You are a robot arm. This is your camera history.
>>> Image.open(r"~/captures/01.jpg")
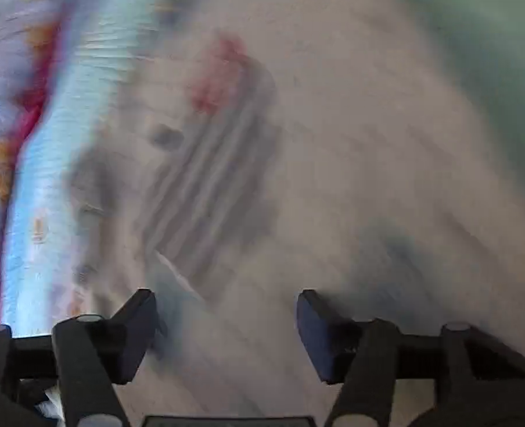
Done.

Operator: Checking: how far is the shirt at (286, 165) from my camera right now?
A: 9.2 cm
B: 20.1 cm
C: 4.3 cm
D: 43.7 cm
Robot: B
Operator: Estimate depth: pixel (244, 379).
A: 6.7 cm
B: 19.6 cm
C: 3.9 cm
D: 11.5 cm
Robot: B
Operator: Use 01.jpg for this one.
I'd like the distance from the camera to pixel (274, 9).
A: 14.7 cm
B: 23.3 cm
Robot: B
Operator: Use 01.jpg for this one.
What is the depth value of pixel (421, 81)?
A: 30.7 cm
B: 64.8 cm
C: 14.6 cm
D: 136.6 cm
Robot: C
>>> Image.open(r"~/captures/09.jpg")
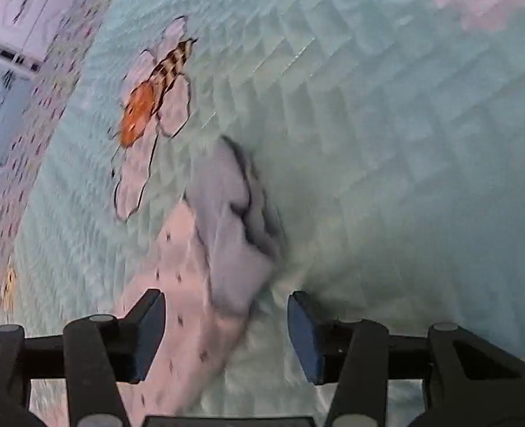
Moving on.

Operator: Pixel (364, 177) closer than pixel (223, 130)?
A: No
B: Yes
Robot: B
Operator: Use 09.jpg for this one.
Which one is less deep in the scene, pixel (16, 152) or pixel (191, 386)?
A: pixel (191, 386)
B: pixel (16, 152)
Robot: A
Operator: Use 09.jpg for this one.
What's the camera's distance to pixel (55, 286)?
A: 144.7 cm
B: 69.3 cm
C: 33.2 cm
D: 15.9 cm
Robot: C
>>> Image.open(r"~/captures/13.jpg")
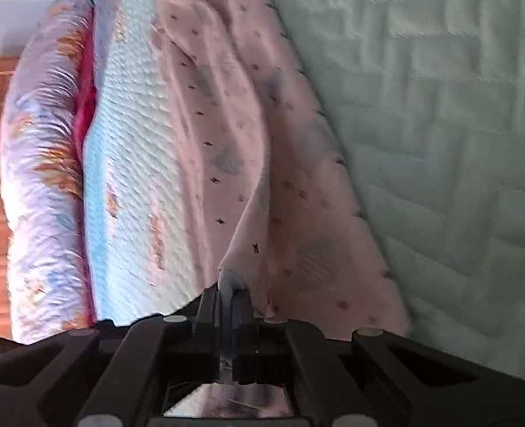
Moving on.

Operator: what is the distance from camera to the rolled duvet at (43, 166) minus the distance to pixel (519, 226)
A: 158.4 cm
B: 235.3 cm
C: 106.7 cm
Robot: C
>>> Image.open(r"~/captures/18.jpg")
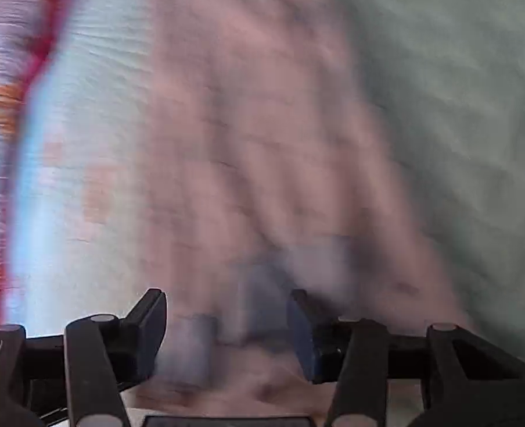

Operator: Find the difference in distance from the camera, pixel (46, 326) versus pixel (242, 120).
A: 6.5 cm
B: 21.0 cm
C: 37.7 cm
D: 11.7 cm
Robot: C
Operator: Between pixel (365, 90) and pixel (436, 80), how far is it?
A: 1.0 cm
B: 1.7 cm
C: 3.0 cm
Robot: C
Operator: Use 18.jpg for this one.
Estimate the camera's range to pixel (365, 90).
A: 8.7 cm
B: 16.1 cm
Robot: B
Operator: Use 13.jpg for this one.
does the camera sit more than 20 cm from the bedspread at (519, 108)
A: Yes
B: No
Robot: B
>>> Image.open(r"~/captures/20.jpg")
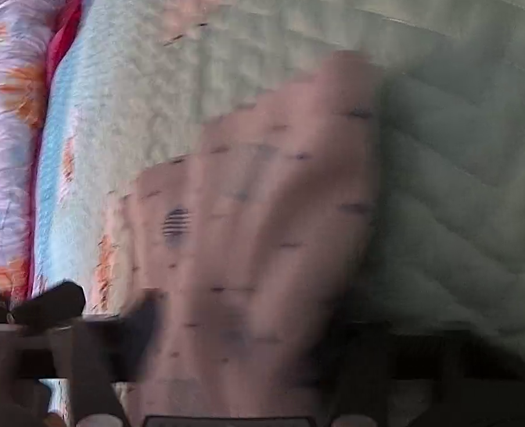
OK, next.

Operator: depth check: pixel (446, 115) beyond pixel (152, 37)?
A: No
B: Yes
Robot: A
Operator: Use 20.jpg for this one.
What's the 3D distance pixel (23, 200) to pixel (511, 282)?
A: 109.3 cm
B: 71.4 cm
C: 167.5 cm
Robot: A
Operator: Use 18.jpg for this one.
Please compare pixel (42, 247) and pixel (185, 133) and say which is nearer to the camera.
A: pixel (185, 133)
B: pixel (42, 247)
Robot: A
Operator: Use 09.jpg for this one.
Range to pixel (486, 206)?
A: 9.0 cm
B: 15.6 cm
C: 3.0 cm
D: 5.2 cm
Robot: A
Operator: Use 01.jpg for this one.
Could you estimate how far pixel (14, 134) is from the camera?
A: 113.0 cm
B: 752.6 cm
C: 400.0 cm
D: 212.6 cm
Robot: A
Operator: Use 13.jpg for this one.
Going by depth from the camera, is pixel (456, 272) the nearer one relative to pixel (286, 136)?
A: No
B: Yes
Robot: B
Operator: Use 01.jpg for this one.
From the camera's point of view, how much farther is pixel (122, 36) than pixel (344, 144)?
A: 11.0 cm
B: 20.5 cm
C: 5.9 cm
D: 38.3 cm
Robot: D
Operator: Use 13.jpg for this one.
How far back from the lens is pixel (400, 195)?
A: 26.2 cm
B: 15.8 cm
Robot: B
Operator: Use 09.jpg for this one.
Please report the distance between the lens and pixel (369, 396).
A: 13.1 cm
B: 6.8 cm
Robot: B
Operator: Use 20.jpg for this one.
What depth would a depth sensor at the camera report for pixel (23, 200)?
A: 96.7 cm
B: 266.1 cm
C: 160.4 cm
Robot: A
